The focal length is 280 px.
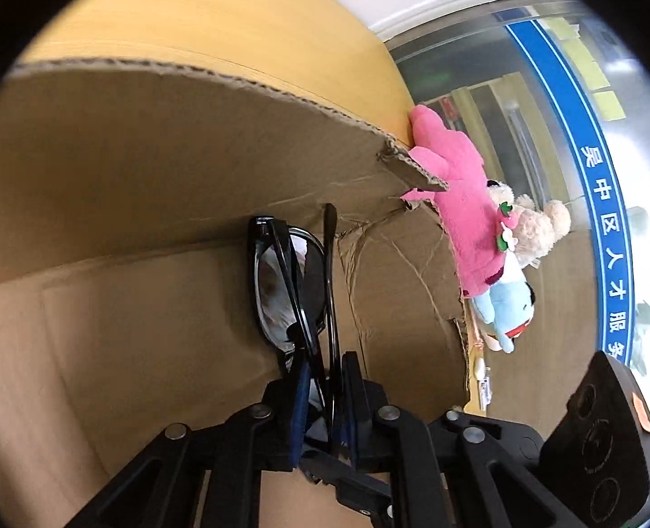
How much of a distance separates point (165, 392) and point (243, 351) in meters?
0.039

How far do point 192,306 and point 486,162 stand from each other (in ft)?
2.055

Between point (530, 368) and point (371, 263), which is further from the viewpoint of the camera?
point (530, 368)

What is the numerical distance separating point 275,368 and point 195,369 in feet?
0.137

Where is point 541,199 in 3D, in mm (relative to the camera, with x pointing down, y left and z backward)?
(-148, -462, -448)

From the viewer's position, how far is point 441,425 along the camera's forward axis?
2.59 inches

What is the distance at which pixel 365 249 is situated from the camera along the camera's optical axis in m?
0.158

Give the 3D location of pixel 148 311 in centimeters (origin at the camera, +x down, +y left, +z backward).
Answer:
(1.6, 6.3, -8.3)

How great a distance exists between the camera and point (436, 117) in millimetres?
376

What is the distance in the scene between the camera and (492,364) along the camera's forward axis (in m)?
0.562

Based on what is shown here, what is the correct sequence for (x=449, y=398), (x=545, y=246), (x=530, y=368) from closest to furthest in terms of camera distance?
(x=449, y=398) → (x=545, y=246) → (x=530, y=368)

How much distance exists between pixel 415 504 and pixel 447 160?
0.331 meters

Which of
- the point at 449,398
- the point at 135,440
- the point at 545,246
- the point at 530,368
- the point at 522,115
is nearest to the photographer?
the point at 135,440

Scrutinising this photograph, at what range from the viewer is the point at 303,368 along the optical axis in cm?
9.4

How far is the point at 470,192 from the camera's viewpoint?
24.7 cm

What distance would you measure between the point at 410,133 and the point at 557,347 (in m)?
0.573

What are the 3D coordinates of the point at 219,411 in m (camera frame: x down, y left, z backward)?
(0.058, 0.043, -0.094)

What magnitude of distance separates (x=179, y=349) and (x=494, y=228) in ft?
0.876

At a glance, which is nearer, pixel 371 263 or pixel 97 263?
pixel 97 263

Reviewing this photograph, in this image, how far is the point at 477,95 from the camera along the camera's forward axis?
473mm

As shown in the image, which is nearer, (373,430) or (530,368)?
(373,430)

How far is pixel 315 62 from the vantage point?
208 mm

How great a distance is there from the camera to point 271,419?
0.065m
